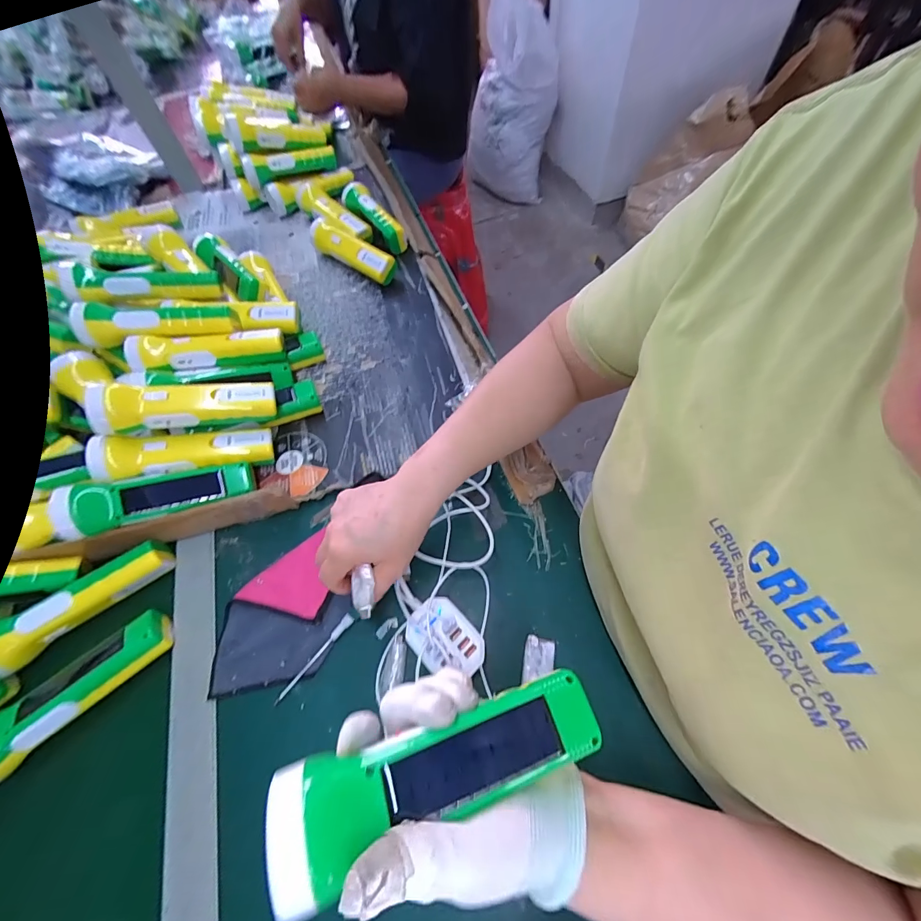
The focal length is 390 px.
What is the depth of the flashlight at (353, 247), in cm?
64.5
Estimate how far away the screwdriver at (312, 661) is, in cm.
36.9
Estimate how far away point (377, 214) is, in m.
0.662
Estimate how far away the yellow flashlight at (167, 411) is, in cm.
42.6
